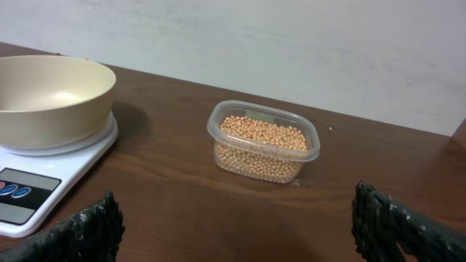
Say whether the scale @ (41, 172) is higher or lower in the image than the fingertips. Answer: The scale @ (41, 172) is higher in the image.
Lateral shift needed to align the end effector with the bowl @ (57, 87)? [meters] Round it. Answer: About 0.27 m left.
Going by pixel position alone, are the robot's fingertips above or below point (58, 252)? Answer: In the picture, the robot's fingertips are above point (58, 252).
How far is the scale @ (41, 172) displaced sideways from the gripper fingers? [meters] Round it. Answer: Around 0.22 m left.
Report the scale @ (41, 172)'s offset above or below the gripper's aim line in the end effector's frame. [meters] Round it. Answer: The gripper should go 0.08 m down.
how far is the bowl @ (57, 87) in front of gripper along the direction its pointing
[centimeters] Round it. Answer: Roughly 28 cm ahead of the tips.
